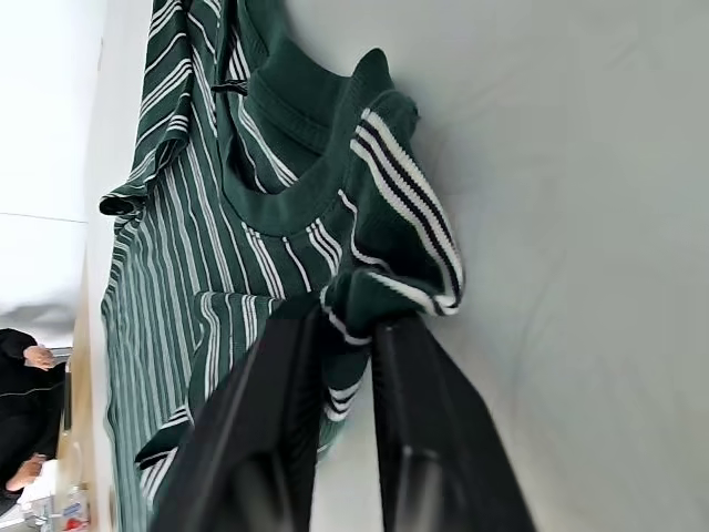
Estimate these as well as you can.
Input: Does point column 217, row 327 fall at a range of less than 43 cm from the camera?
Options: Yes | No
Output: Yes
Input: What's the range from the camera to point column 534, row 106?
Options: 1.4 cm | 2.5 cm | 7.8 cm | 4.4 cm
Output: 7.8 cm
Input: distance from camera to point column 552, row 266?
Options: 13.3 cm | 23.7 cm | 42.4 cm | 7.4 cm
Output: 7.4 cm
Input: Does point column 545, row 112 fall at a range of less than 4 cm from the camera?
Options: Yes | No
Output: No
